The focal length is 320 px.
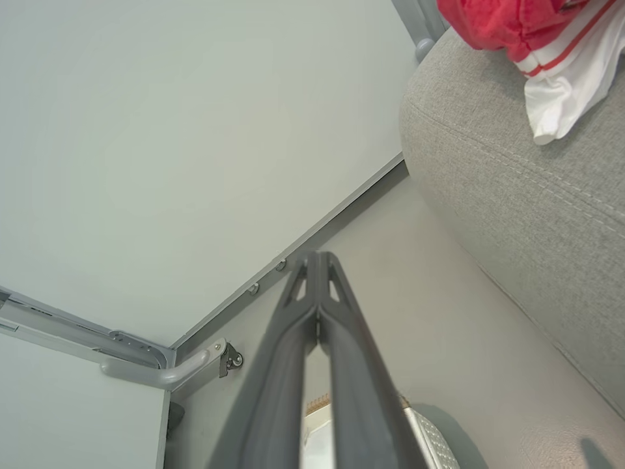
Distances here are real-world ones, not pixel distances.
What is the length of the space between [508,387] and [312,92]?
549 mm

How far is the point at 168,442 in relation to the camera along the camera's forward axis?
31.71 inches

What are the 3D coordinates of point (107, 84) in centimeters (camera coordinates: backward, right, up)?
(-49.1, -32.7, 23.9)

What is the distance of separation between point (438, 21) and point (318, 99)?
0.247m

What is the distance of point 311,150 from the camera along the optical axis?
0.641 meters

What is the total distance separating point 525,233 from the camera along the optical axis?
21.4cm

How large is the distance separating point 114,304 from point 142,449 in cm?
32.6

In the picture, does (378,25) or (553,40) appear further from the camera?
(378,25)

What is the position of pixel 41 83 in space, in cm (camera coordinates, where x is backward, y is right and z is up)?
(-46.6, -41.8, 23.3)

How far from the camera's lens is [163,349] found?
2.888ft

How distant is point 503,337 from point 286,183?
0.466 metres

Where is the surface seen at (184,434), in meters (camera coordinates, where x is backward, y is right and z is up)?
(-0.781, -0.319, -0.500)

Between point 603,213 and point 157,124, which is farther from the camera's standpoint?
point 157,124

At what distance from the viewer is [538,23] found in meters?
0.158

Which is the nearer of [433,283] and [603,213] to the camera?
[603,213]

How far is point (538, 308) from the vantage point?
0.252 metres

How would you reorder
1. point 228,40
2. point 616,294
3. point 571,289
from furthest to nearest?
point 228,40 → point 571,289 → point 616,294

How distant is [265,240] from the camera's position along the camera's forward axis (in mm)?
747

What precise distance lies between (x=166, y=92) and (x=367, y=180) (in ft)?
1.401

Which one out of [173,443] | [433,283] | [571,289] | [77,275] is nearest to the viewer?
[571,289]

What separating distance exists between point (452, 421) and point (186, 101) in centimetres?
64.0

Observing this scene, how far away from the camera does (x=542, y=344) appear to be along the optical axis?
41.7 centimetres

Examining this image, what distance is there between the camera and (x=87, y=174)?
56.5 centimetres
